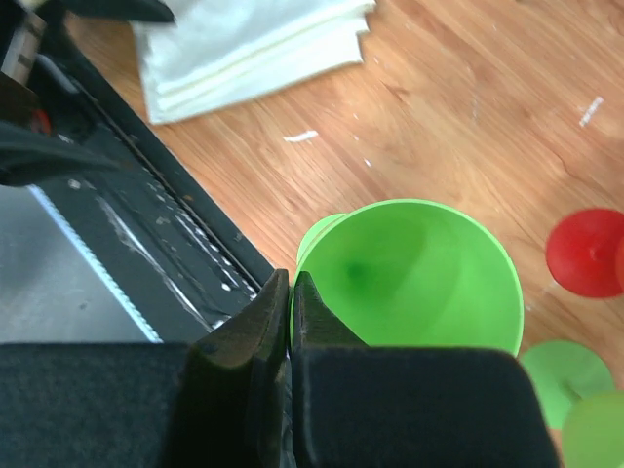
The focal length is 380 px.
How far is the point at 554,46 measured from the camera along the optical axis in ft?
1.04

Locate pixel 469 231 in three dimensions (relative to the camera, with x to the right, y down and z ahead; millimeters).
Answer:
(57, 0, 135)

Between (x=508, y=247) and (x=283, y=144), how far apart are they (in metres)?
0.23

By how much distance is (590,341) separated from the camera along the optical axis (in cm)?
31.0

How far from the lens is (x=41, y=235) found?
452 mm

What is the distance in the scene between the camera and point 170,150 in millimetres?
409

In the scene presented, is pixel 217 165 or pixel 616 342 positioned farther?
pixel 217 165

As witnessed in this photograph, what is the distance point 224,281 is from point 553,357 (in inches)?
12.10

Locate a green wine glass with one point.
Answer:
(409, 283)

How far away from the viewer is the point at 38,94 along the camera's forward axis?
0.44 metres

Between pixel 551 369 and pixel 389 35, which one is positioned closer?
pixel 551 369

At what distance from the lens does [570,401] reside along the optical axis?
31.1 cm

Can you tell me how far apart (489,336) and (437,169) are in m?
0.23

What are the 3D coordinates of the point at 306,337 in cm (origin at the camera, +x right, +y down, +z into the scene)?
(-0.1, 2.3, 8.2)

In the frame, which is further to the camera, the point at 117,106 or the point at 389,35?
the point at 117,106

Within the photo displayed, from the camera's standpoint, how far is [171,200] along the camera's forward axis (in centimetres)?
41.1

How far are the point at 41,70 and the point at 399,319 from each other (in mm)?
511

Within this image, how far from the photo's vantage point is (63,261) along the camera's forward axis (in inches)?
17.43
